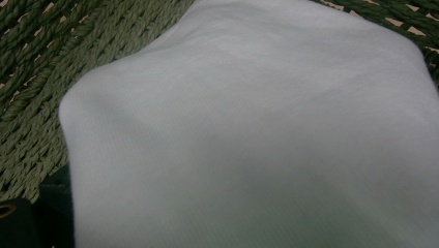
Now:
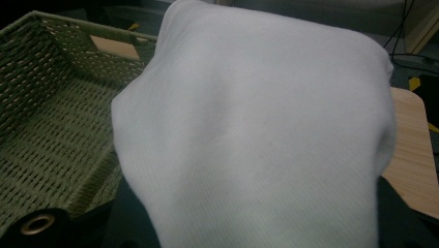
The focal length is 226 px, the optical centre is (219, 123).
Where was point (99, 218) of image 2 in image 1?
on the gripper
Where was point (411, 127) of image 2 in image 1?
out of view
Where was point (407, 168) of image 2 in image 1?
out of view
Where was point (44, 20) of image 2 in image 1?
out of view
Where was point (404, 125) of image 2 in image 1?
out of view
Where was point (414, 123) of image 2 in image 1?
out of view
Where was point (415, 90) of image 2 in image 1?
out of view
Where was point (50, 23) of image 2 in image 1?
out of view
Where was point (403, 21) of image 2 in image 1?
out of view
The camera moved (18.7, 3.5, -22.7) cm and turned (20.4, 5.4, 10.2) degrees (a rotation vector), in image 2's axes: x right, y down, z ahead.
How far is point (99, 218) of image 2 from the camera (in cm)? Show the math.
Same point in image 1: it moves with the camera, so can't triangulate
Estimated depth ~ 7.0 cm
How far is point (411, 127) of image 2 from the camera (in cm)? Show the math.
Same point in image 1: out of view, so can't triangulate
Estimated depth ~ 31.5 cm
